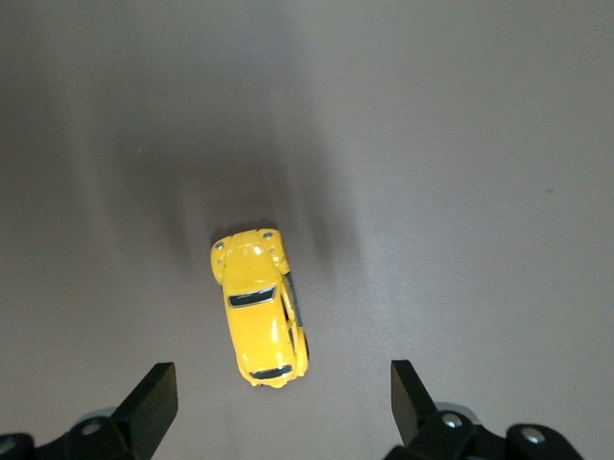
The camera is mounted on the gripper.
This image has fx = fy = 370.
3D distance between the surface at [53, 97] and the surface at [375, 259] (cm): 23.2
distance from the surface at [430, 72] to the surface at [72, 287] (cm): 27.5
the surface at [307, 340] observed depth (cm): 25.7
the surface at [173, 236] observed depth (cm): 24.9
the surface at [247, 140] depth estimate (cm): 24.1
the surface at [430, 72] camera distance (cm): 23.3
